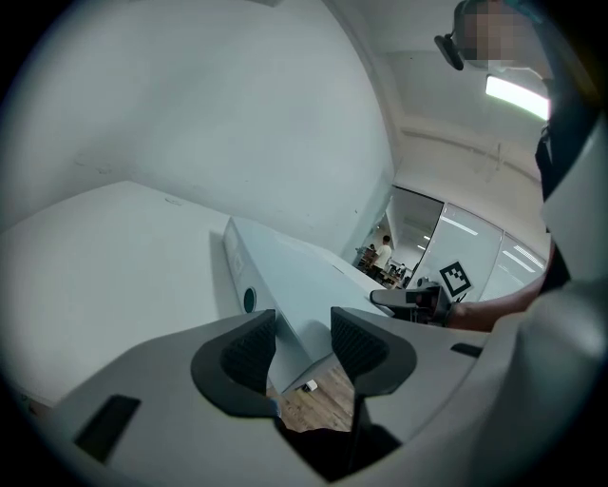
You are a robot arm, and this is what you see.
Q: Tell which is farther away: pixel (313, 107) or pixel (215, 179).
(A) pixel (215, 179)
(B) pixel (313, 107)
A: B
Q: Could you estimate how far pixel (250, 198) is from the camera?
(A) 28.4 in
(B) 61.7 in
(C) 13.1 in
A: A
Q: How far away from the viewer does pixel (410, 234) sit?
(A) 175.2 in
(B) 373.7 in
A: A
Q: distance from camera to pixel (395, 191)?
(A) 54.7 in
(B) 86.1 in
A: B
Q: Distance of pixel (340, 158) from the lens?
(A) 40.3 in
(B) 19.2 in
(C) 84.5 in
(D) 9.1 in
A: A
